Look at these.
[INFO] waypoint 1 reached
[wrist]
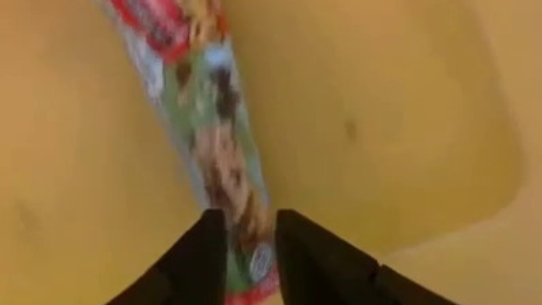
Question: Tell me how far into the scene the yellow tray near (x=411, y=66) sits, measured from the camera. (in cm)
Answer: About 15.2 cm

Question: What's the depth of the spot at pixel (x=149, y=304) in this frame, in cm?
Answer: About 5.9 cm

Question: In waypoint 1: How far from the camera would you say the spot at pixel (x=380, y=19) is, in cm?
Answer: About 14.8 cm

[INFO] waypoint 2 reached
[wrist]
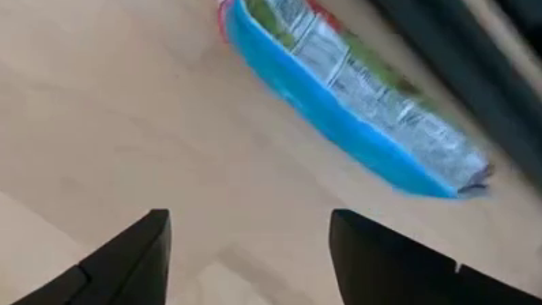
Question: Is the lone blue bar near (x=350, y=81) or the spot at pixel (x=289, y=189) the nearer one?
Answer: The lone blue bar near (x=350, y=81)

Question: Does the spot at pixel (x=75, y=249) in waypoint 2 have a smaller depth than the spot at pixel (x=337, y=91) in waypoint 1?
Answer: No

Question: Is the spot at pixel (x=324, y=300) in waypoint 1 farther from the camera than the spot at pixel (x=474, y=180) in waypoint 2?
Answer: No

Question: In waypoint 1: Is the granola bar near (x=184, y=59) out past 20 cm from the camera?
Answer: No

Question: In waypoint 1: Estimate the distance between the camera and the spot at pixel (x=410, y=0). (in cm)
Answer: About 14.6 cm

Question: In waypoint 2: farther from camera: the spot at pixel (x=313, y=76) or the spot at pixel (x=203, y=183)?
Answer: The spot at pixel (x=203, y=183)

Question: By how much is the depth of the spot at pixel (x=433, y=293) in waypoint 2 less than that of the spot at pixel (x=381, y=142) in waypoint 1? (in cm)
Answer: 8.9 cm

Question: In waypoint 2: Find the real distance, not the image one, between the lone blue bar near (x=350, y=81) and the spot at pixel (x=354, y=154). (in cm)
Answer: About 3.2 cm

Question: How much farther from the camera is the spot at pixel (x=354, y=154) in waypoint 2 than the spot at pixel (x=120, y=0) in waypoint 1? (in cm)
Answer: 7.3 cm

